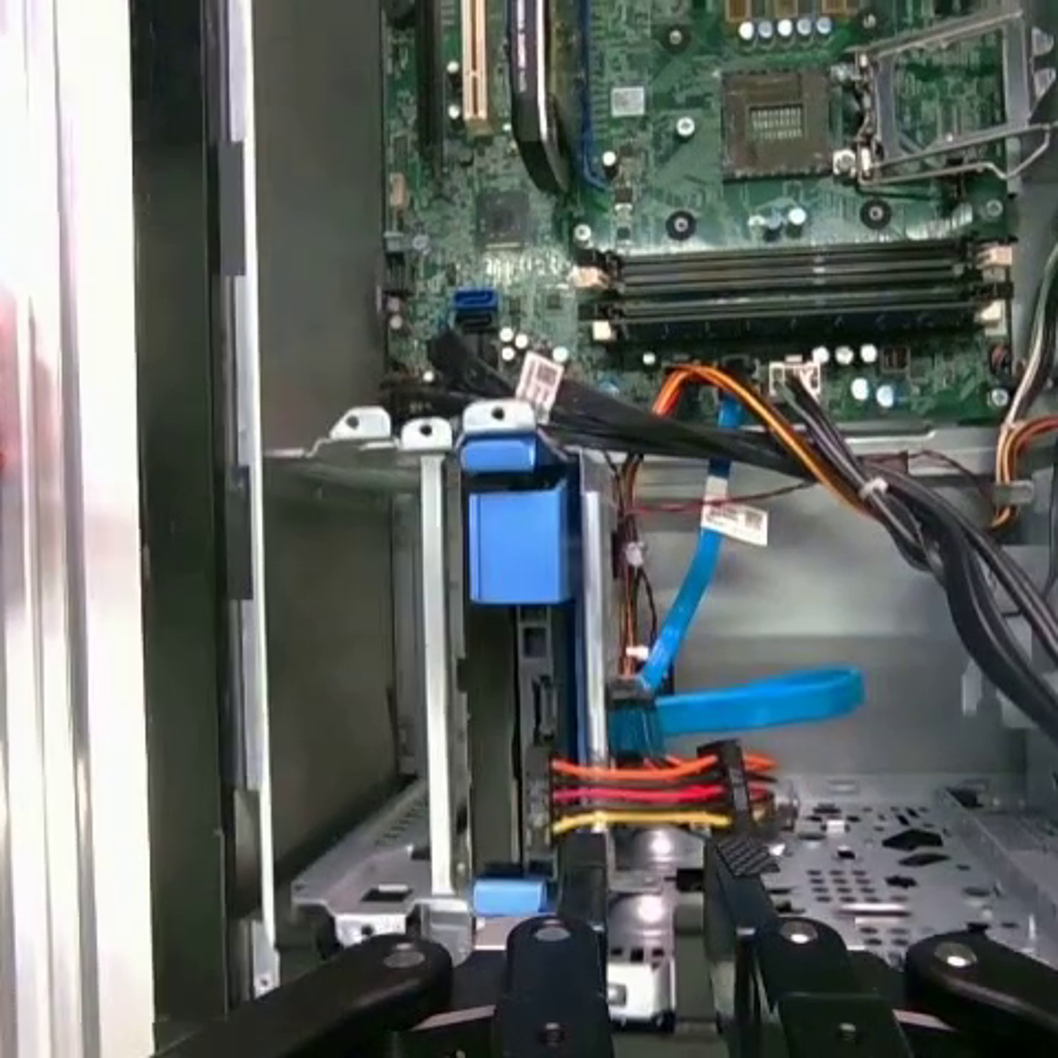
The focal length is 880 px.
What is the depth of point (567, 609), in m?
0.218
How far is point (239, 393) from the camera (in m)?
0.206
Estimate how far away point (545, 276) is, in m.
0.351
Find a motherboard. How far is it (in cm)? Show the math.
Location: (631, 188)
Edge pixels: (389, 211), (1010, 211)
Apparent size = 1010 - 389 = 621 px
Real size ≈ 24.4 cm
Depth = focal length × real size / apparent size = 880 × 24.4 / 621 = 34.6 cm
